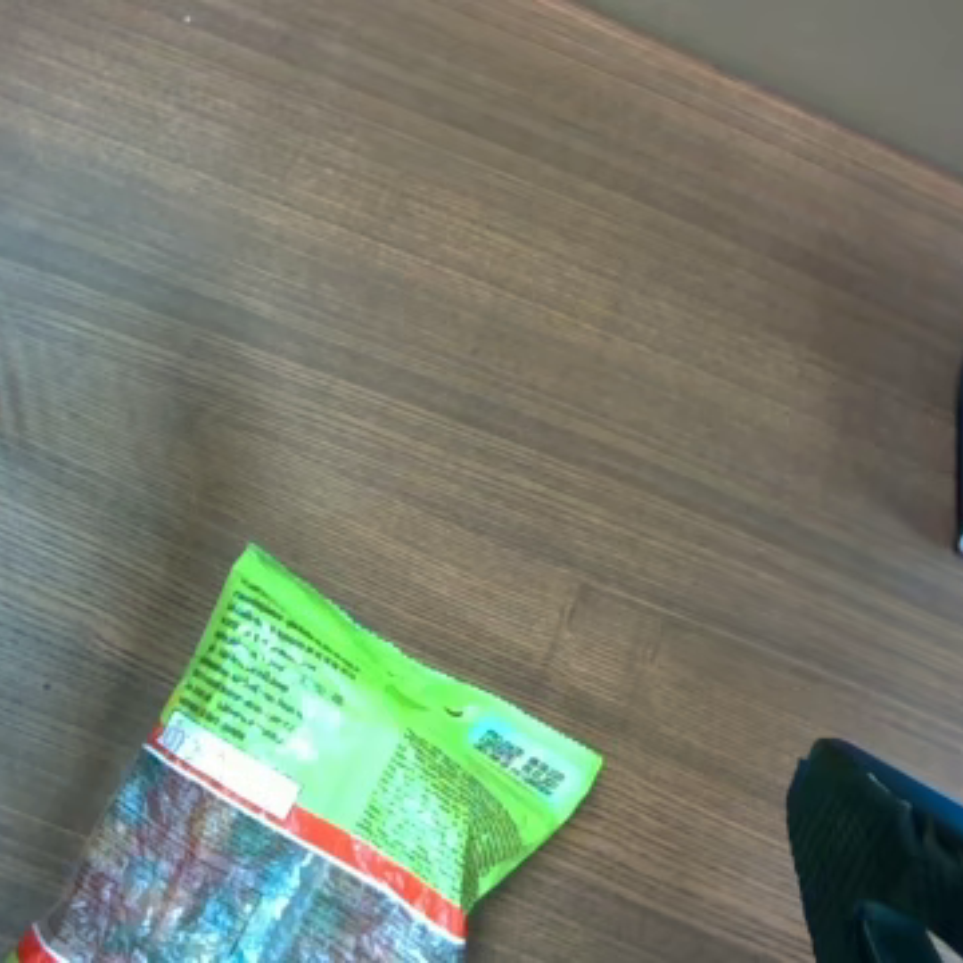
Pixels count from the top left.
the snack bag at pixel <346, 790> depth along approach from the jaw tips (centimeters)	13.1
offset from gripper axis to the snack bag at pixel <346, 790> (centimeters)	left by 0.4, then down by 13.3
